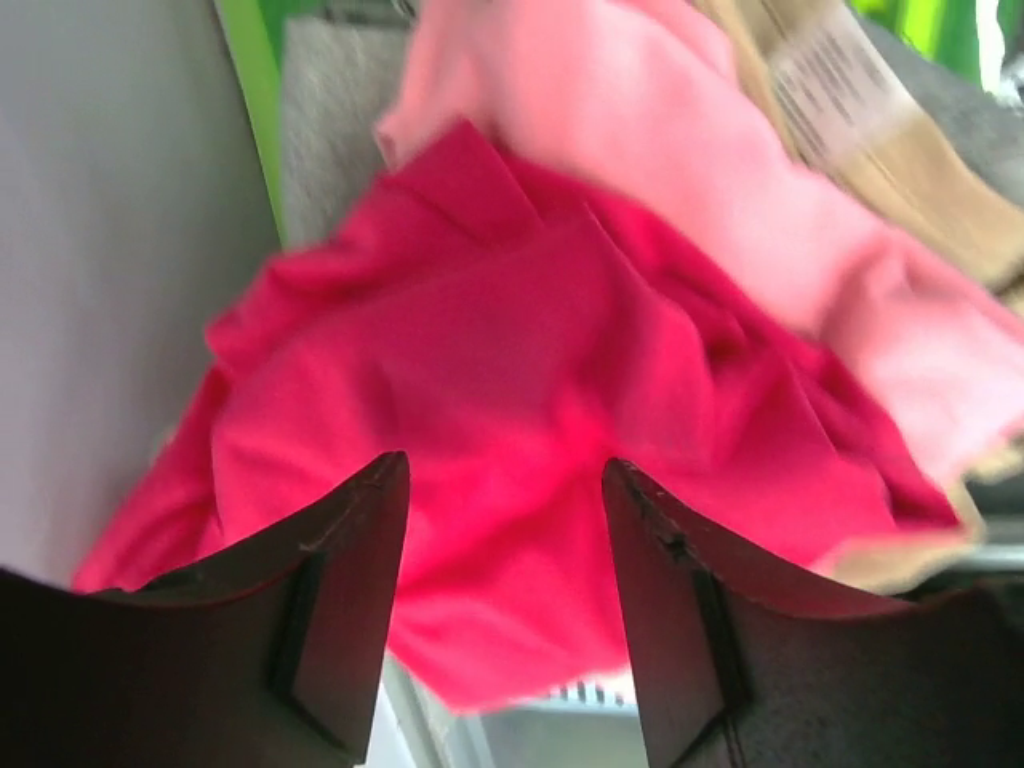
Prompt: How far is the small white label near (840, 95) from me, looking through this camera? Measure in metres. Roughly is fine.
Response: approx. 0.15m

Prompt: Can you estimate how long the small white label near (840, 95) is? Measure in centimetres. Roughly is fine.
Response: approx. 3cm

